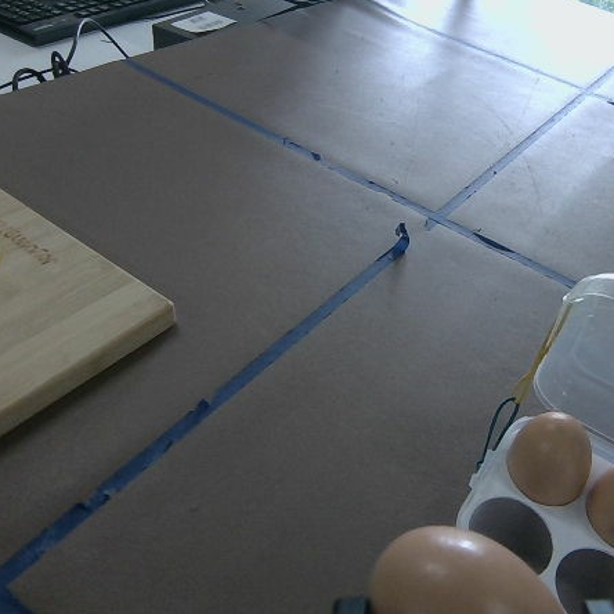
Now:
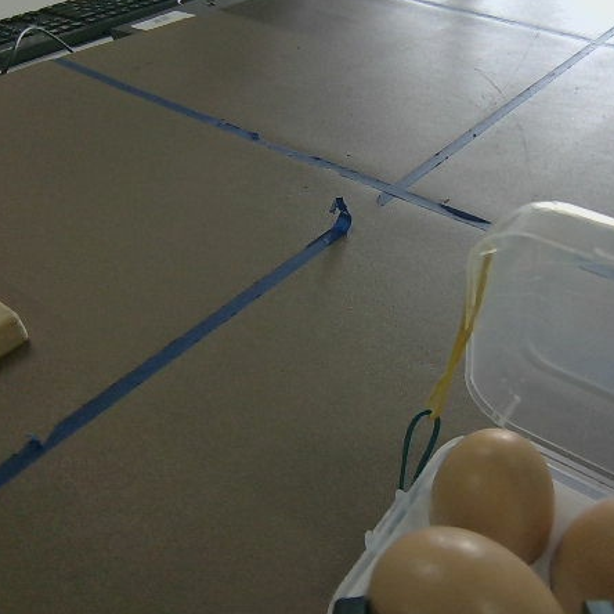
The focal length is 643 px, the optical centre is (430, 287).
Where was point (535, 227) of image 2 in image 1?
[611, 293]
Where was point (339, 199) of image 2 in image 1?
[402, 224]
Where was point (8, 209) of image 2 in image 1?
[124, 206]
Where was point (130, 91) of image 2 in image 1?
[198, 101]
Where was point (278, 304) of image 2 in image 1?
[362, 308]
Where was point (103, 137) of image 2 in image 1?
[186, 145]
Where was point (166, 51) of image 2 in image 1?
[220, 62]
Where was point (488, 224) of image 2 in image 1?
[513, 254]
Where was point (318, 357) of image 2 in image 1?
[399, 351]
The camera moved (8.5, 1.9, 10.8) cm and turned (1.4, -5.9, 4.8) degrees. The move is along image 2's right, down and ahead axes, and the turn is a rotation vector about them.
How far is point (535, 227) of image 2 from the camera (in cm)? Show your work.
Same point in image 1: (611, 293)
Lens distortion: small
Without the rotation = (611, 293) rotated by (-1.4, 5.9, -4.8) degrees = (685, 291)
Disparity in x = 685 - 535 = 150 px
Pixels from centre = 685 - 430 = 255 px
Depth = (focal length × move right - pixels from centre × move ahead) / disparity = (643 × 8.5 - 255 × 10.8) / 150 = (5465.5 - 2754) / 150 = 2711.5 / 150 = 18.1 cm
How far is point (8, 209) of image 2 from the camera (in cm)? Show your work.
Same point in image 1: (124, 206)
Lens distortion: small
Without the rotation = (124, 206) rotated by (-1.4, 5.9, -4.8) degrees = (197, 247)
Disparity in x = 197 - 8 = 189 px
Pixels from centre = 197 - 430 = -233 px
Depth = (focal length × move right - pixels from centre × move ahead) / disparity = (643 × 8.5 - (-233) × 10.8) / 189 = (5465.5 - (-2516.4)) / 189 = 7981.9 / 189 = 42.2 cm
